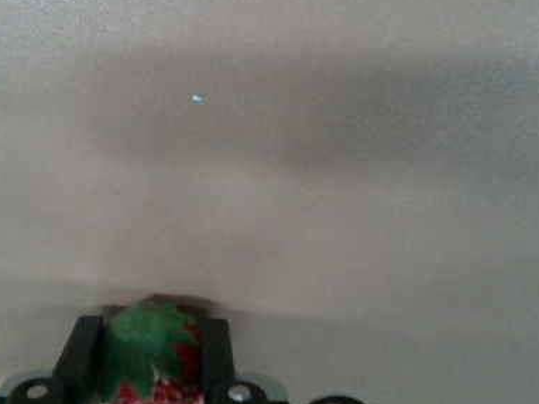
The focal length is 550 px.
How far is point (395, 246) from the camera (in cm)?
15.3
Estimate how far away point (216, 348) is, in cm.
14.0
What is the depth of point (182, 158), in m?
0.152
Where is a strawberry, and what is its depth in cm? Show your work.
Location: (151, 383)
Edges: (100, 363), (199, 363)
Apparent span = 199 − 100 = 99 px
Real span ≈ 2.6 cm
Depth = focal length × real span / apparent span = 550 × 2.6 / 99 = 14.4 cm
